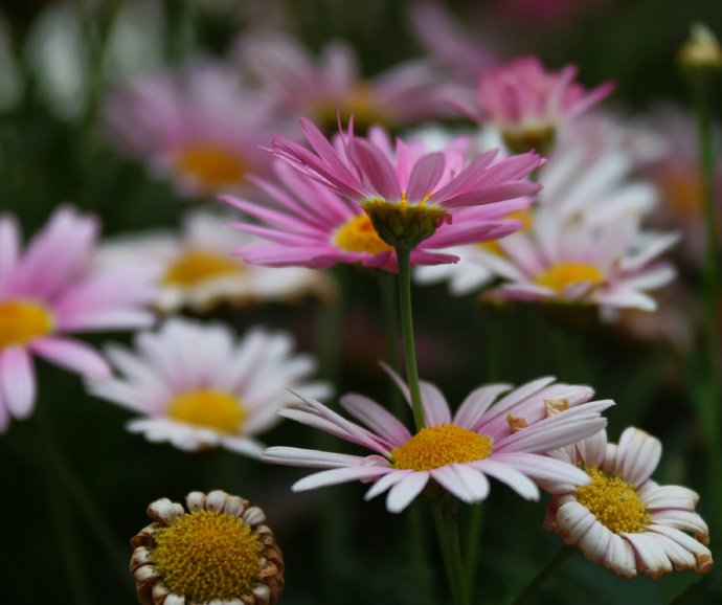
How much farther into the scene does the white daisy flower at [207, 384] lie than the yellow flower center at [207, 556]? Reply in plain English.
9.1 centimetres, approximately.

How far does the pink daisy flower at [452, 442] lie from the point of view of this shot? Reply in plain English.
Close to 25.1 centimetres.

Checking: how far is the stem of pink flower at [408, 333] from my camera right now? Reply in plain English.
Looks like 25.7 centimetres.

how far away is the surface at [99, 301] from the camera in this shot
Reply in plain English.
The surface at [99, 301] sits about 35.9 centimetres away.

